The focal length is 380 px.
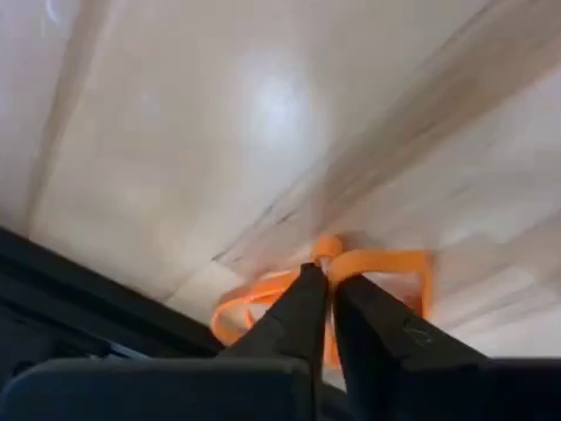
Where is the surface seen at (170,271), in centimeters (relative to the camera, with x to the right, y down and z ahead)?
(-4.0, 2.3, 14.0)

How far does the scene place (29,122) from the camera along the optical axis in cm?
10.0

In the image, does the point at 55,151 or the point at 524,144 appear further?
the point at 55,151

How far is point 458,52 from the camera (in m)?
0.067

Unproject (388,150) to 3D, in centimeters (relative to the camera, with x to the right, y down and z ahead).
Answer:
(2.4, -1.3, 8.4)

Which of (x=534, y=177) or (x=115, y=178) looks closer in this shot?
(x=534, y=177)

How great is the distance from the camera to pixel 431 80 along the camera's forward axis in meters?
0.071

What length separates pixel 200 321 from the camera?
16.5 cm

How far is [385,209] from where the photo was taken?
97 millimetres

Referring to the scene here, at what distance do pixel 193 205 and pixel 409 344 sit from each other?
73 millimetres

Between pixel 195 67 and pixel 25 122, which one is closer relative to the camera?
pixel 195 67

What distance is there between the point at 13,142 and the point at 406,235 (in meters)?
0.112

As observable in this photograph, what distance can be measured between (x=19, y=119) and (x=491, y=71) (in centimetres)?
11.2

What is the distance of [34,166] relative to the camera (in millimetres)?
113

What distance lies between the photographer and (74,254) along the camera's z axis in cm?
14.4

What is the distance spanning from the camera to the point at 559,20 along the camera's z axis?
2.36 inches

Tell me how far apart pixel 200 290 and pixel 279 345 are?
90 mm

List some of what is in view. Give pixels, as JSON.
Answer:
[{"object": "orange rubber band", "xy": [367, 268]}]
